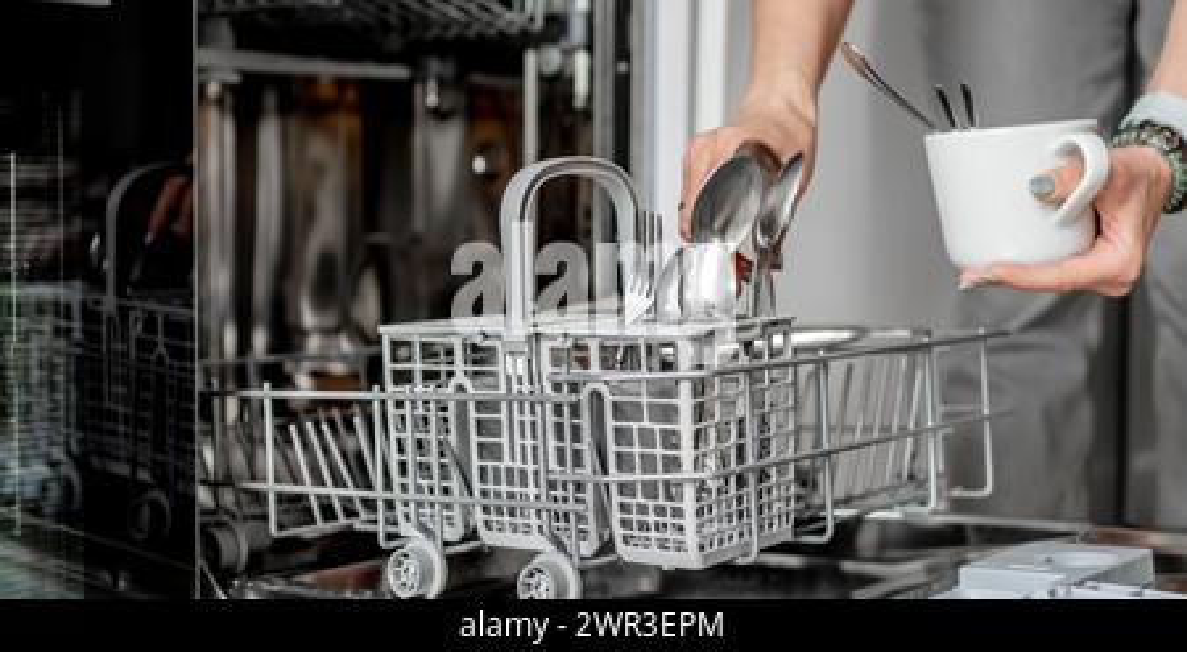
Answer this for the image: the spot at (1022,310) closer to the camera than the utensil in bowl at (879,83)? Nope.
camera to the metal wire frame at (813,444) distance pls 190.4 centimetres.
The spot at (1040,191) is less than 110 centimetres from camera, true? Nope.
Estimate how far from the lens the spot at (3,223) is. I'd say 171.4 centimetres.
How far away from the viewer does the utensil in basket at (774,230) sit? 174.4 centimetres.
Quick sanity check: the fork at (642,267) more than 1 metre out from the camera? Yep.
